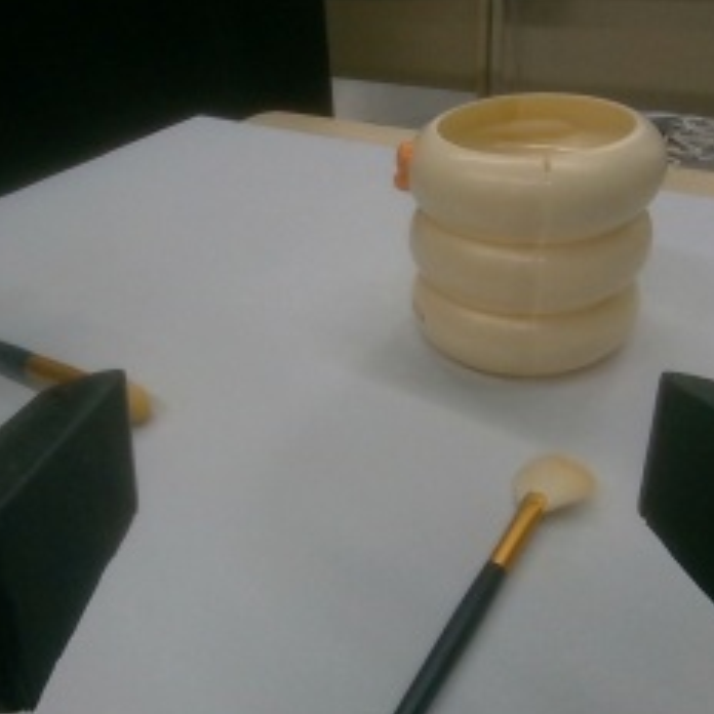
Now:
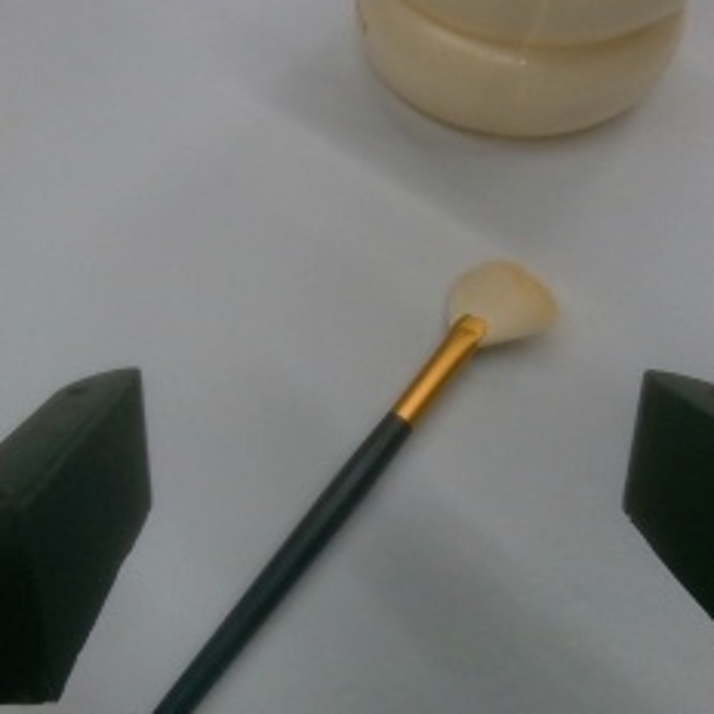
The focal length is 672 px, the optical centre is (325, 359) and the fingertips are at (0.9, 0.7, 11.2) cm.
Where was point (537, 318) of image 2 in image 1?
[582, 489]
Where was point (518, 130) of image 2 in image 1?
[542, 370]
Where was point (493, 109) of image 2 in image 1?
[521, 358]
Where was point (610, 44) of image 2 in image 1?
[591, 307]
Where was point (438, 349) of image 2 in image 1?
[514, 517]
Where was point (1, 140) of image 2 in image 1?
[176, 414]
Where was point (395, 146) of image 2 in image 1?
[454, 391]
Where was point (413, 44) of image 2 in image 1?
[458, 324]
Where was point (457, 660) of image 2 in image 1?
out of view
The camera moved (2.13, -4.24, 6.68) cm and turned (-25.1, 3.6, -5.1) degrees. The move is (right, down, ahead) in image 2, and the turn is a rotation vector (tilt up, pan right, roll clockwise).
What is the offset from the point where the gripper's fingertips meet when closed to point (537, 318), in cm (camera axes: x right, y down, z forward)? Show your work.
Match in image 1: (582, 489)
Lens distortion: small
With the camera's turn undone = (582, 489) rotated by (25.1, -3.6, 5.1) degrees = (536, 211)
Shift in y = 211 - 318 = -107 px
Pixels from centre = 211 - 359 = -148 px
Depth = (focal length * move down - pixels from centre * move ahead) / shift = (672 * (-4.24) - (-148) * 6.68) / (-107) = (-2849.28 - (-988.64)) / (-107) = -1860.64 / (-107) = 17.4 cm
Right of the camera = (x - centre x) * depth / focal length = (537 - 325) * 17.4 / 672 = 5.5 cm
Down from the camera = (y - centre y) * depth / focal length = (318 - 359) * 17.4 / 672 = -1.1 cm
From the fingertips = (right, down, depth) - fingertips = (5.5, -1.1, 17.4) - (0.9, 0.7, 11.2) = (4.6, -1.8, 6.2) cm
Between the fingers? no
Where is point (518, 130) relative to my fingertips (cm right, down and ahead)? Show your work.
Match in image 1: (542, 370)
Lens distortion: small
With the camera's turn undone = (542, 370) rotated by (25.1, -3.6, 5.1) degrees = (524, 81)
Shift in y = 81 - 130 = -49 px
Pixels from centre = 81 - 359 = -278 px
Depth = (focal length * move down - pixels from centre * move ahead) / shift = (672 * (-4.24) - (-278) * 6.68) / (-49) = (-2849.28 - (-1857.04)) / (-49) = -992.24 / (-49) = 20.2 cm
Right of the camera = (x - centre x) * depth / focal length = (518 - 325) * 20.2 / 672 = 5.8 cm
Down from the camera = (y - centre y) * depth / focal length = (130 - 359) * 20.2 / 672 = -6.9 cm
From the fingertips = (right, down, depth) - fingertips = (5.8, -6.9, 20.2) - (0.9, 0.7, 11.2) = (4.9, -7.6, 9.0) cm
Between the fingers? no
